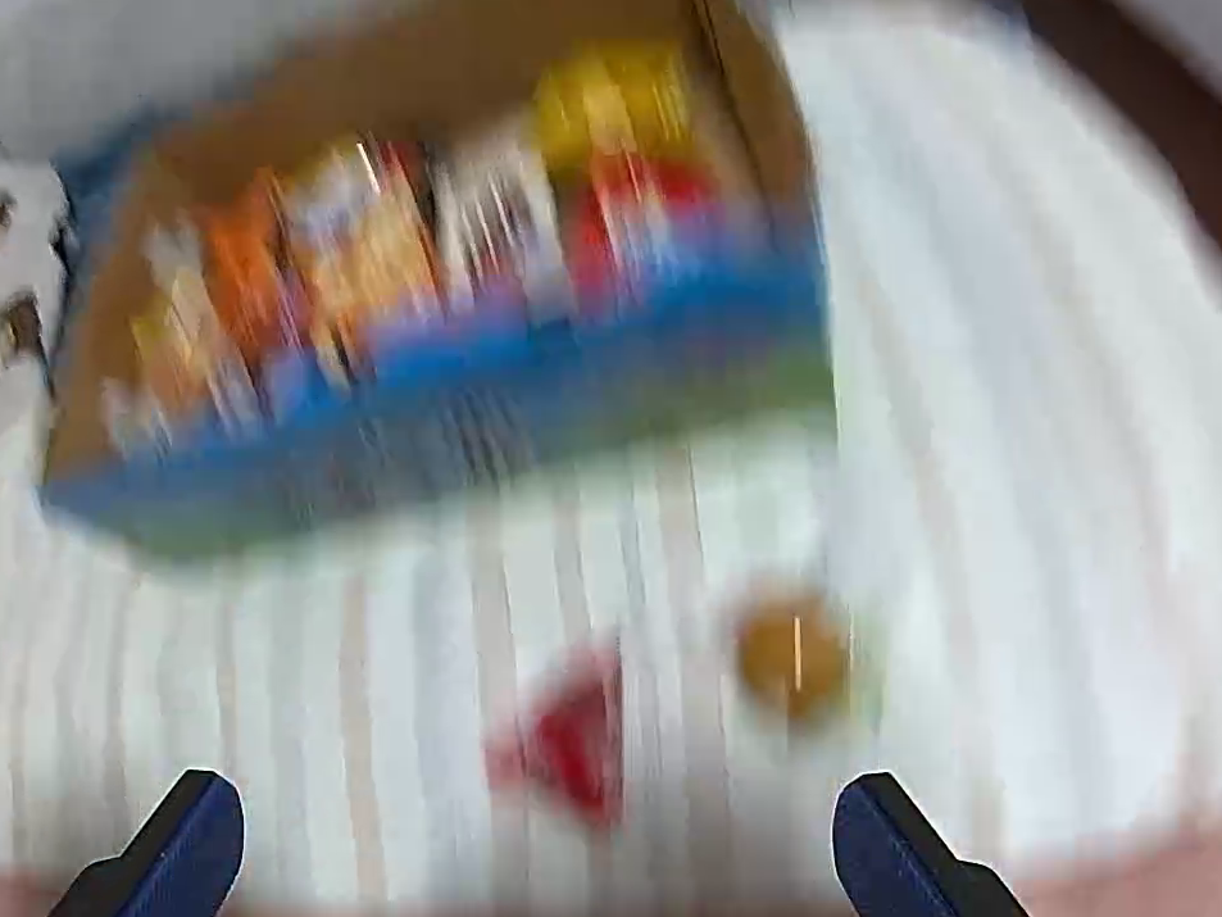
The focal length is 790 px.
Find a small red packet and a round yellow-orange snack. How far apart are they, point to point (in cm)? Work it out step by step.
Small red packet: pixel (566, 745), depth ≈ 29.3 cm
Round yellow-orange snack: pixel (794, 659), depth ≈ 25.5 cm
Offset across the image ≈ 8.4 cm
Depth offset = 29.3 - 25.5 = 3.8 cm
Distance = √(offset across the image² + depth offset²) = √(8.4² + 3.8²) = 9.2 cm
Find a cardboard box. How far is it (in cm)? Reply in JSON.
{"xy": [437, 63], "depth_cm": 36.5}
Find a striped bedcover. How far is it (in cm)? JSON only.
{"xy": [1050, 503], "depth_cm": 24.4}
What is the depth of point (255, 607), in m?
0.368
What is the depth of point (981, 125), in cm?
30.1
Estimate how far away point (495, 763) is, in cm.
30.2
